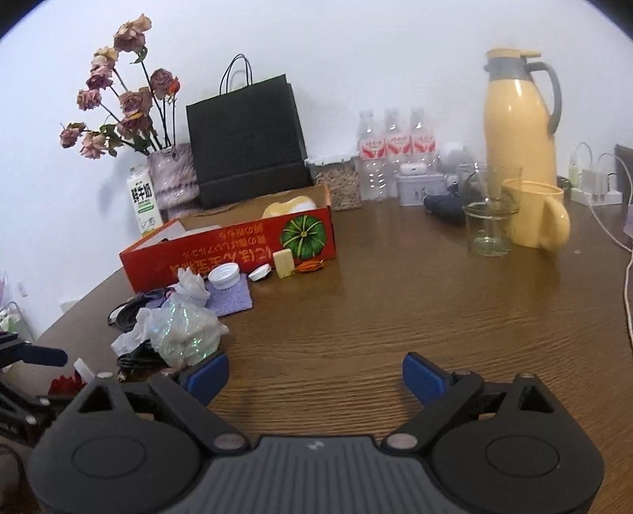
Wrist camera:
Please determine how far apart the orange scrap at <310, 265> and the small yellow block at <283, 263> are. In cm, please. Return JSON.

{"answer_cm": 3.3}

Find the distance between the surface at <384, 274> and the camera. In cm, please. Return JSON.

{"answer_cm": 31.9}

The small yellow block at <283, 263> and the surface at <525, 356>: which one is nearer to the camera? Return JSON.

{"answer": "surface at <525, 356>"}

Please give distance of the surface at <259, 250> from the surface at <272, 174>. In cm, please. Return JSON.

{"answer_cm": 29.2}

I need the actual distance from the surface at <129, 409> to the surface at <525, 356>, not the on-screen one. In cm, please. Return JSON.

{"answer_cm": 22.5}

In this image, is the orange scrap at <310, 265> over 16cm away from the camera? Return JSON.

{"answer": true}

